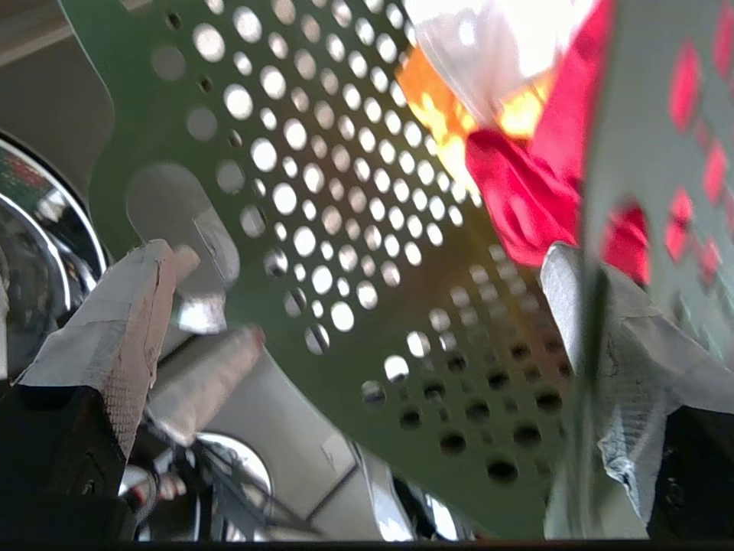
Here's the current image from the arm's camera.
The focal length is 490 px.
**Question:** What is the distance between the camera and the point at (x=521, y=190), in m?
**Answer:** Looks like 0.361 m.

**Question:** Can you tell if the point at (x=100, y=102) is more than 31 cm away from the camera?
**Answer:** Yes.

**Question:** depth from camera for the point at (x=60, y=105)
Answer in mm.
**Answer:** The point at (x=60, y=105) sits about 711 mm away.

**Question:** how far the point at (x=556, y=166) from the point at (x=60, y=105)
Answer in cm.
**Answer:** About 72.5 cm, straight-line.

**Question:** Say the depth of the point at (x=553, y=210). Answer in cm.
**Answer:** It's about 35.4 cm away.

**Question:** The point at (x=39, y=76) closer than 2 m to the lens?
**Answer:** Yes.

